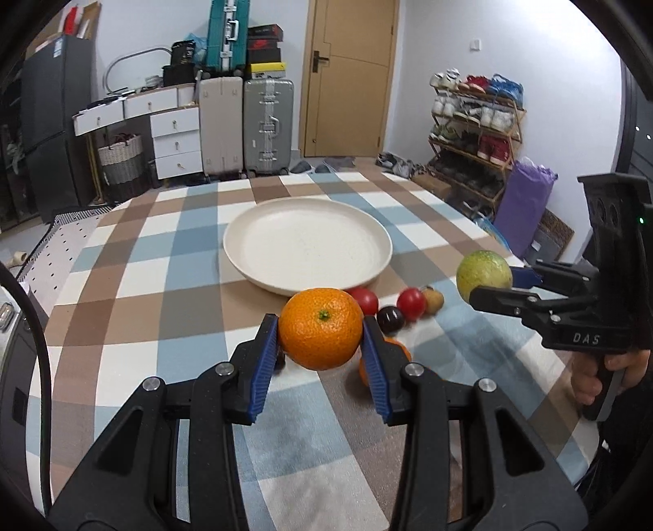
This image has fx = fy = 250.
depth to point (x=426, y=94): 176.0 cm.
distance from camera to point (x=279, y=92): 141.7 cm.
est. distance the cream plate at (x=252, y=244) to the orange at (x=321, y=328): 22.4 cm.
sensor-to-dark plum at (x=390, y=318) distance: 20.5 cm.
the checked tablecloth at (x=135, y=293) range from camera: 22.1 cm.
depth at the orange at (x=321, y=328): 10.1 cm.
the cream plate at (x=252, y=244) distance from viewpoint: 30.4 cm.
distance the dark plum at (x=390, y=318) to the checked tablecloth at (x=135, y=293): 26.6 cm.
